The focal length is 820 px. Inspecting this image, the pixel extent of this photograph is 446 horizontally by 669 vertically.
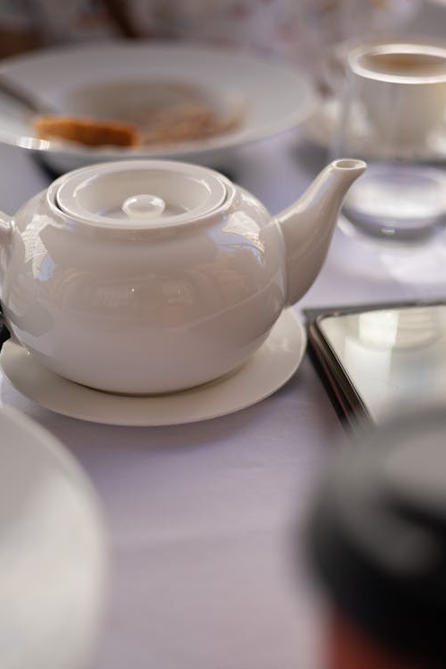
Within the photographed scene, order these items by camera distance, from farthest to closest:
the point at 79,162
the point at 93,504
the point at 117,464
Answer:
the point at 79,162 > the point at 117,464 > the point at 93,504

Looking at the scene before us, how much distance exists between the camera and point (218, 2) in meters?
1.05

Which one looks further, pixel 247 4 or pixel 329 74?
pixel 247 4

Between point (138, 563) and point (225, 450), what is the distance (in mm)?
79

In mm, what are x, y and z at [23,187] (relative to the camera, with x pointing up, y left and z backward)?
(115, 156, -644)

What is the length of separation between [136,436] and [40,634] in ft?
0.54

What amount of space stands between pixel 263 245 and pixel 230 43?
78 centimetres

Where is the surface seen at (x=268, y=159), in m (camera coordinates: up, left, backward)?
(0.15, -0.04, -0.71)

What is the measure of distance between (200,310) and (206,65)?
0.51 meters

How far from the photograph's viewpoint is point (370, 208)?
1.98 feet

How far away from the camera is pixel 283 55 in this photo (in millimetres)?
1172

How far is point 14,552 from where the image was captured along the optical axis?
0.26 meters

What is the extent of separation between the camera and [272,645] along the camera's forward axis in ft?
0.91

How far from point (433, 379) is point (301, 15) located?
0.89 metres

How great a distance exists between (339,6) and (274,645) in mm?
1058

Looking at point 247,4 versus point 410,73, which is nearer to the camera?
point 410,73

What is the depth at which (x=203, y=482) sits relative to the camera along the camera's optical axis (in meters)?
0.36

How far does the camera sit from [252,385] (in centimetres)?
41

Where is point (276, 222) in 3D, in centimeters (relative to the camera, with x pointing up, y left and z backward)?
(6, -3, -42)

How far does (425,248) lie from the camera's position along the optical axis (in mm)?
588

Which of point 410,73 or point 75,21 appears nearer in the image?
point 410,73

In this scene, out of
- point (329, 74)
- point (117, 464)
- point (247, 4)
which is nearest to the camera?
point (117, 464)

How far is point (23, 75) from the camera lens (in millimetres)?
767
